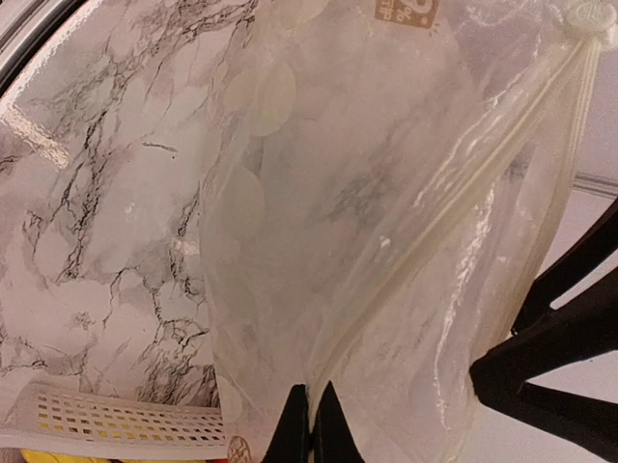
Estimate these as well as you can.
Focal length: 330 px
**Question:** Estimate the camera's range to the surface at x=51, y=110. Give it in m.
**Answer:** 0.173

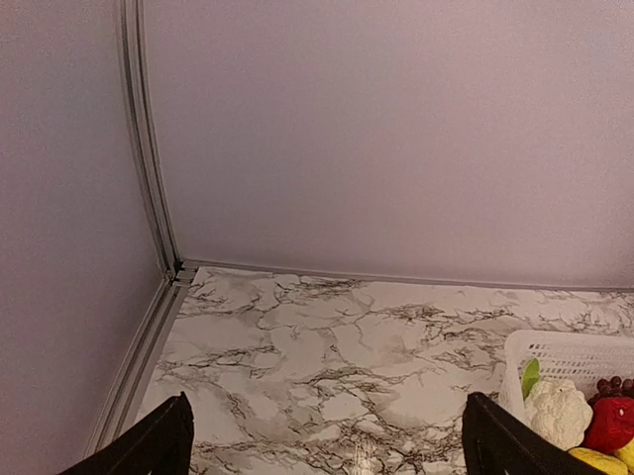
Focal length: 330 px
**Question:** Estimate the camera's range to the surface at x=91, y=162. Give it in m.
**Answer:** 0.371

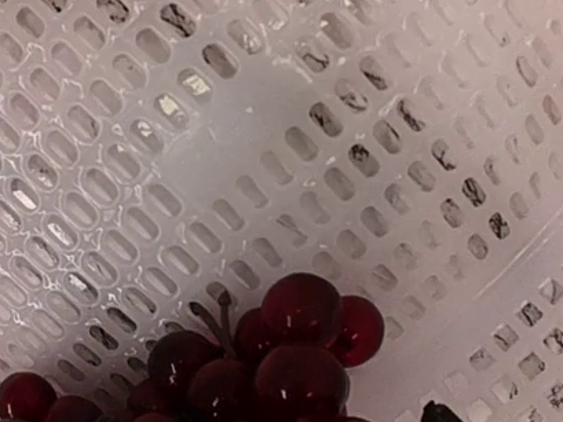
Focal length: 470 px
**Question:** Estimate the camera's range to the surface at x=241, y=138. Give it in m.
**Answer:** 0.130

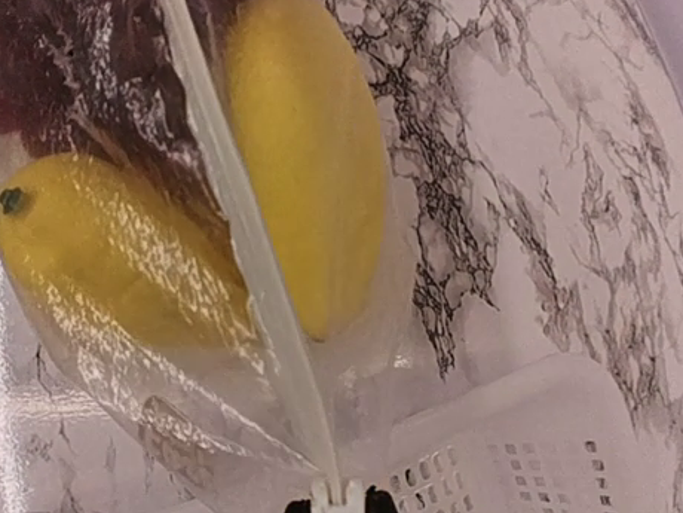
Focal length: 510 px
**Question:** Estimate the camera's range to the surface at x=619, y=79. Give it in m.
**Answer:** 0.401

